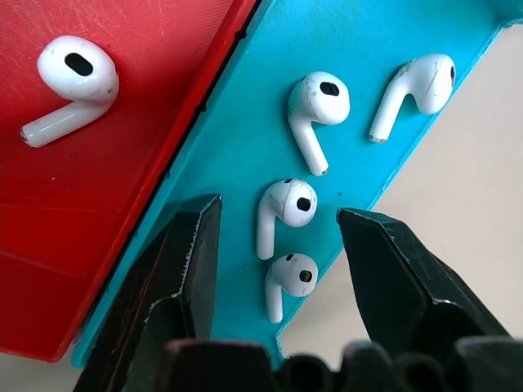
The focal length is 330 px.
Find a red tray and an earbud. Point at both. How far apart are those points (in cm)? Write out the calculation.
Red tray: pixel (75, 193), depth ≈ 9.3 cm
Earbud: pixel (77, 69), depth ≈ 7.3 cm
Difference across the image ≈ 3.1 cm
Depth difference = 9.3 − 7.3 = 2.0 cm
Total distance = √(difference across the image² + depth difference²) = √(3.1² + 2.0²) = 3.7 cm
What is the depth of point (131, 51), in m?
0.083
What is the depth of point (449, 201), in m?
0.129
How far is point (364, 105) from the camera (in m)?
0.105
